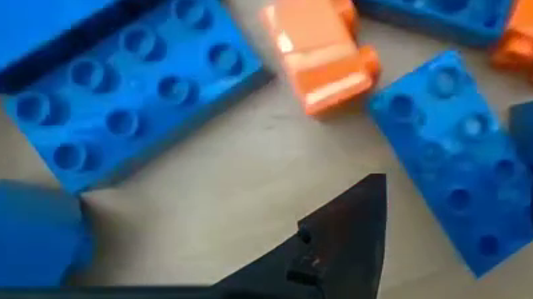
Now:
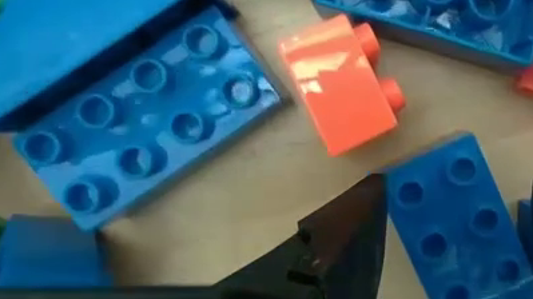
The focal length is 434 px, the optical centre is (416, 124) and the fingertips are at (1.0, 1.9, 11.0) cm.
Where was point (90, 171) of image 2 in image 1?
[78, 132]
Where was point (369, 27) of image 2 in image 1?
out of view
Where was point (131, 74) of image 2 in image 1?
[121, 39]
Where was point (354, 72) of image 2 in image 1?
[333, 37]
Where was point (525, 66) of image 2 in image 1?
[495, 36]
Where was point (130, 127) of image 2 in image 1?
[118, 90]
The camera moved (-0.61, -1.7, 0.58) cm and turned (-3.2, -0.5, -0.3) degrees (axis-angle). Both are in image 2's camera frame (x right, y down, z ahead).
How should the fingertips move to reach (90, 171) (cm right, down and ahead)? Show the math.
Same point in image 1: (78, 132)
Lens distortion: small
Corrected for the turn = (78, 132) rotated by (3.2, 0.5, 0.3) degrees = (84, 106)
Parallax in y = 106 - 171 = -65 px
Pixels from centre = 106 - 124 = -18 px
Depth = (focal length * move down - pixels from centre * move ahead) / parallax = (434 * (-1.7) - (-18) * 0.58) / (-65) = (-737.8 - (-10.44)) / (-65) = -727.36 / (-65) = 11.2 cm
Right of the camera = (x - centre x) * depth / focal length = (90 - 416) * 11.2 / 434 = -8.4 cm
Down from the camera = (y - centre y) * depth / focal length = (171 - 124) * 11.2 / 434 = 1.2 cm
Offset = (right, down, depth) - fingertips = (-8.4, 1.2, 11.2) - (1.0, 1.9, 11.0) = (-9.4, -0.7, 0.2) cm
Would closing now pinch that exact spot? no
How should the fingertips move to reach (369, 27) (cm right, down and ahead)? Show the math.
Same point in image 1: out of view, so can't triangulate
Depth: about 11.3 cm
Right of the camera = (x - centre x) * depth / focal length = (369 - 416) * 11.3 / 434 = -1.2 cm
Down from the camera = (y - centre y) * depth / focal length = (27 - 124) * 11.3 / 434 = -2.5 cm
Offset = (right, down, depth) - fingertips = (-1.2, -2.5, 11.3) - (1.0, 1.9, 11.0) = (-2.2, -4.4, 0.3) cm
Would closing now pinch that exact spot? no
